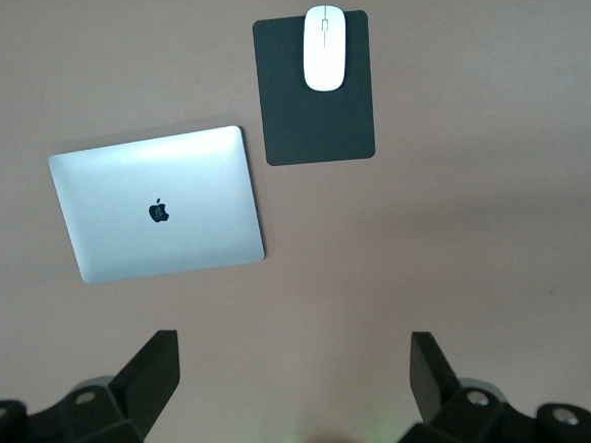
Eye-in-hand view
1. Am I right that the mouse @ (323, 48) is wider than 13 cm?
no
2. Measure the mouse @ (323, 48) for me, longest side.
11.3 cm
